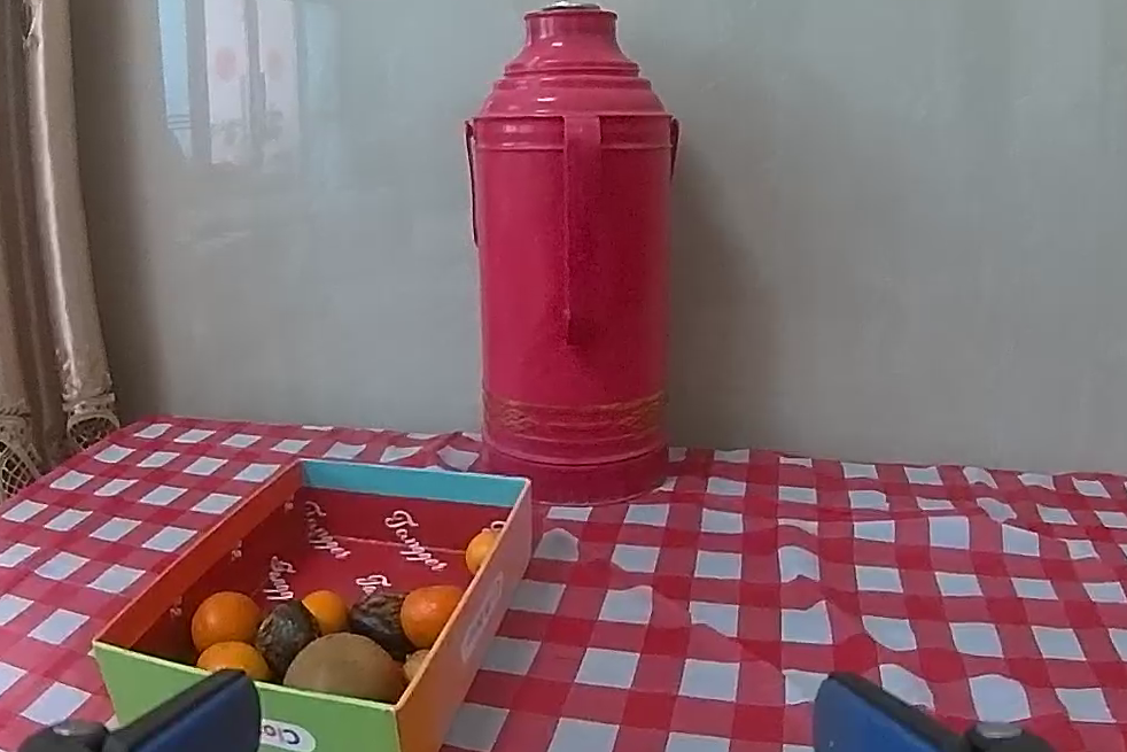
Operator: Which would be the incorrect pick if the instruction was 'take the one on the left in this view', the orange at (226,618) or the tall red thermos flask?
Robot: the tall red thermos flask
Operator: Which is nearer the left edge of the frame, the tall red thermos flask or the orange at (226,618)?
Robot: the orange
